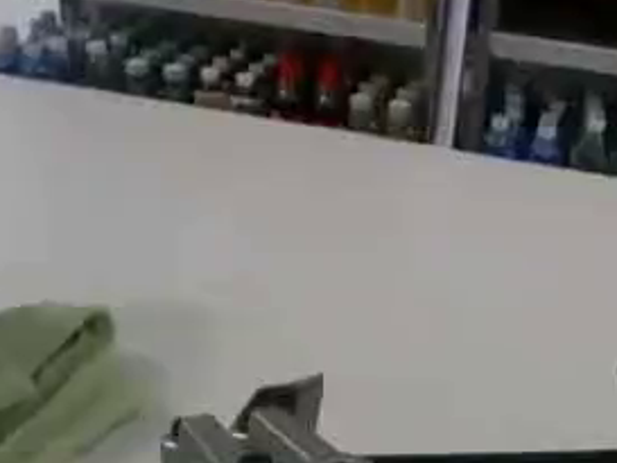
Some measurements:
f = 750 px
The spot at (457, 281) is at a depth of 42.7 cm.
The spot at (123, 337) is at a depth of 38.1 cm.
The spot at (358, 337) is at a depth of 38.1 cm.
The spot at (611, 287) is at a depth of 42.0 cm.
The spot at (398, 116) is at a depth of 133.5 cm.
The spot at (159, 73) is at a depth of 149.9 cm.
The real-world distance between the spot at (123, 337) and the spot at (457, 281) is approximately 17.9 cm.
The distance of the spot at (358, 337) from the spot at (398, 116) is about 99.8 cm.
